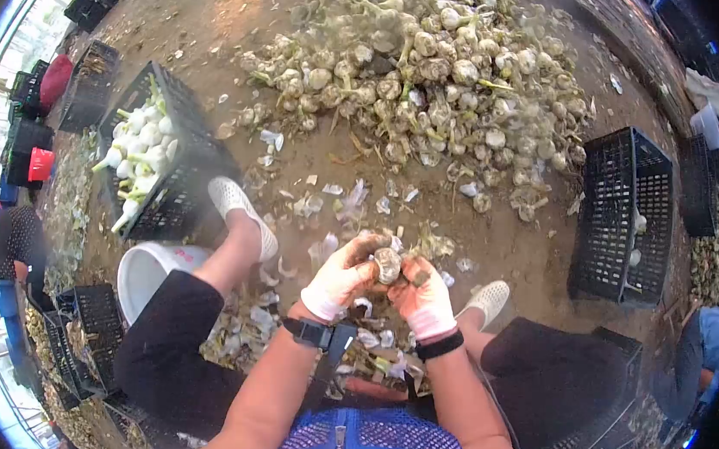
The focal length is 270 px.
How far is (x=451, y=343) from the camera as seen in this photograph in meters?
0.314

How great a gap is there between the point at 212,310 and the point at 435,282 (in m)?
0.398

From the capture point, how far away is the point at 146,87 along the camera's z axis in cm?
51.0

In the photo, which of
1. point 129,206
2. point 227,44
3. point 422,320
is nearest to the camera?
point 422,320

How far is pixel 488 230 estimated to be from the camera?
0.598 m

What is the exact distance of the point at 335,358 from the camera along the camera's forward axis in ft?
1.149

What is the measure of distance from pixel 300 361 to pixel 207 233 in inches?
22.50

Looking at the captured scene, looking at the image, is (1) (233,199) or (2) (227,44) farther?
(2) (227,44)

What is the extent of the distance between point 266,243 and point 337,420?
0.426 m

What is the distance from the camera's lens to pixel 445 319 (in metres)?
0.327

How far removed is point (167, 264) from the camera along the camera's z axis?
1.383 feet

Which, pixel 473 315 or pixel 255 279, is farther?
pixel 255 279

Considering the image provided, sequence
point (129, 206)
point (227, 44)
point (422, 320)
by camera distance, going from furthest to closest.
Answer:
point (227, 44)
point (129, 206)
point (422, 320)

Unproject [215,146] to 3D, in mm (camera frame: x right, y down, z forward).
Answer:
(-368, -201, 584)

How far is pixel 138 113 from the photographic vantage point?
1.517ft

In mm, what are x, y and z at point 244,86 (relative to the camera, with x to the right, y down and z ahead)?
(-336, -409, 651)

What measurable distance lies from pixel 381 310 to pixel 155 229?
60.3 centimetres

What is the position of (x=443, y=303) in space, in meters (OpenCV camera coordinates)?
(0.118, 0.110, 0.343)

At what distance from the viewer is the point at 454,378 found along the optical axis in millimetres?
293

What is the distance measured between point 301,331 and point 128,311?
485mm

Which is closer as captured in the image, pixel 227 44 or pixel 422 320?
pixel 422 320

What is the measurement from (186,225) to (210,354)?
1.156ft

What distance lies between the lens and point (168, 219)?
0.538 meters
